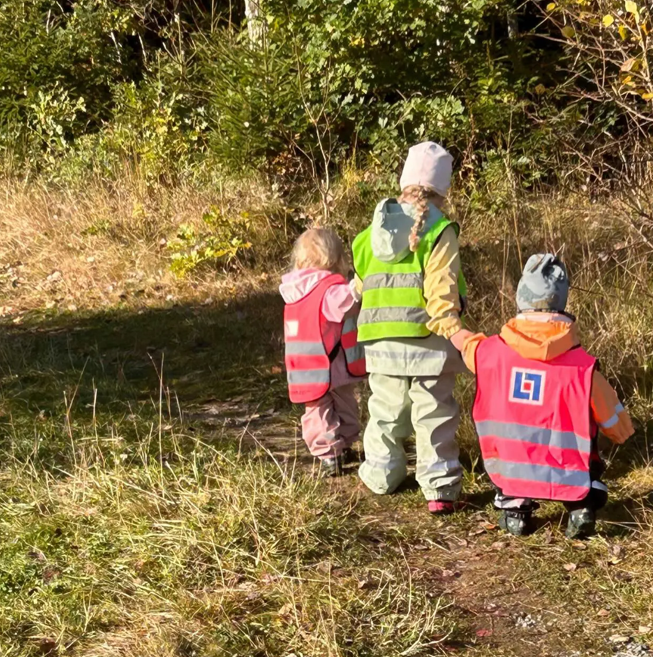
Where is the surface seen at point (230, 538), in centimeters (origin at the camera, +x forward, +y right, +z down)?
(440, -41, 91)

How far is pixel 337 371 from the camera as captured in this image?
17.5 ft

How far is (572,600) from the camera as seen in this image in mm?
4124

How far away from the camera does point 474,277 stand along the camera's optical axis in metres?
7.82

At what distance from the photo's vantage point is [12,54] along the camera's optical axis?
13452 mm

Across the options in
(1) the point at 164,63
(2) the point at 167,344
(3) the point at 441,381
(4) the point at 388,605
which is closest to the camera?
(4) the point at 388,605

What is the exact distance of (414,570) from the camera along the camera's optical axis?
4431 millimetres

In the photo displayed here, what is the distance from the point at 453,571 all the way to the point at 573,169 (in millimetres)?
3775

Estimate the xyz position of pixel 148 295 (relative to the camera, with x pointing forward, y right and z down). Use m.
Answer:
(9.15, -1.59, -0.29)

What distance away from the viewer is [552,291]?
4345 millimetres

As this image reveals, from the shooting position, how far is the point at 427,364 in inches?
189

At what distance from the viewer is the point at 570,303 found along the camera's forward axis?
6.64 metres

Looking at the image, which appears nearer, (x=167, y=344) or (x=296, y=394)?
(x=296, y=394)

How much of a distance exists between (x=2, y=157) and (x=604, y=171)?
26.6 ft

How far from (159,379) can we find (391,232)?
10.1 feet

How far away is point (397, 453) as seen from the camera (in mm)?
5145

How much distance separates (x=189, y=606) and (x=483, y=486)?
1826 mm

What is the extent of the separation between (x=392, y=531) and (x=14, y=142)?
10033 millimetres

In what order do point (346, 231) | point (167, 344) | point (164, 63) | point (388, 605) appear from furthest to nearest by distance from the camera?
point (164, 63) → point (346, 231) → point (167, 344) → point (388, 605)

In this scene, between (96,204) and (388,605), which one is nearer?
(388,605)

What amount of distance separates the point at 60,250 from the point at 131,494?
5.96m

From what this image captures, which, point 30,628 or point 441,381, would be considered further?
point 441,381

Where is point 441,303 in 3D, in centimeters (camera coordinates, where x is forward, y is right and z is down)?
(462, 52, -11)
